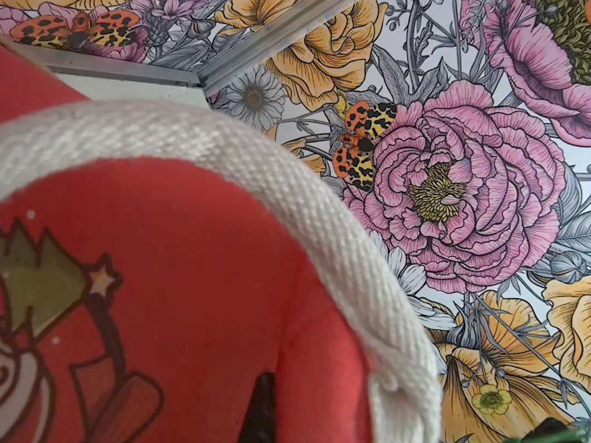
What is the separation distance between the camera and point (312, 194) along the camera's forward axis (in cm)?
8.0

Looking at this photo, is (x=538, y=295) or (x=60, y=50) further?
(x=538, y=295)

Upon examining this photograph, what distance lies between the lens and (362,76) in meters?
0.648

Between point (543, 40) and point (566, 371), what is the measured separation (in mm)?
527

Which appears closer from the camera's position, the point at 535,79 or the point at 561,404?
the point at 535,79

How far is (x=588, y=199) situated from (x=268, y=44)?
587mm

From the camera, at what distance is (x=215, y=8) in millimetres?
493

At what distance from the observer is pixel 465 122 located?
2.044 ft

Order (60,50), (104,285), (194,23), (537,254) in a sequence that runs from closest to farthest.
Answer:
(104,285), (60,50), (194,23), (537,254)

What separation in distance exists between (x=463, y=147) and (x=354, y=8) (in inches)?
11.66

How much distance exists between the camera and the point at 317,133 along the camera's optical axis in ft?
2.291

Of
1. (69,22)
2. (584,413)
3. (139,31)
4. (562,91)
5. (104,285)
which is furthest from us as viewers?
(584,413)

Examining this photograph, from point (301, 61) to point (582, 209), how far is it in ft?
1.719

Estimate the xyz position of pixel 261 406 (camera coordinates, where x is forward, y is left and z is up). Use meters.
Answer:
(0.077, 0.007, -0.035)

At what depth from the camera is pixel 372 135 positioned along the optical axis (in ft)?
2.203

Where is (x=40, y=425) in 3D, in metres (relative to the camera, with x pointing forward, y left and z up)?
(0.092, 0.062, -0.046)

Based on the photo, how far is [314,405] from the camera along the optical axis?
76mm

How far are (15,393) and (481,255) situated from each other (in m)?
0.704

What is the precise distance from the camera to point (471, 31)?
0.584m

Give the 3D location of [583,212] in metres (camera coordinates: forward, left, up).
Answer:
(0.610, -0.461, 0.016)

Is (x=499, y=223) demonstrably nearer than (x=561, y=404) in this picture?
Yes

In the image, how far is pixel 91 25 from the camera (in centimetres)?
40.0

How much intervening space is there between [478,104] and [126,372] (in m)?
0.656
